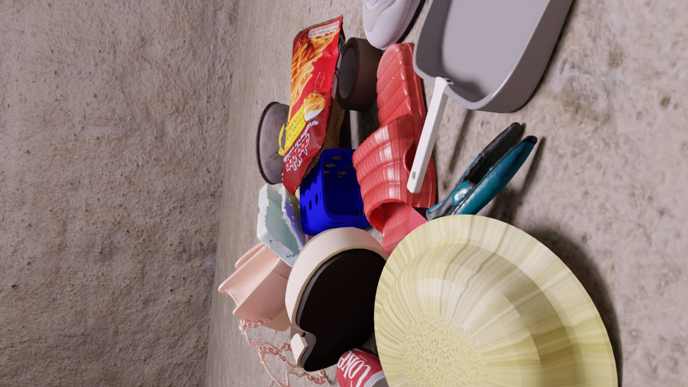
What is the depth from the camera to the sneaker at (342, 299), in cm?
55.3
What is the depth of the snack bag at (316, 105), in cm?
61.7
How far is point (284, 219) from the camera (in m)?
0.667
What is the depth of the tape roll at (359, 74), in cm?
65.5
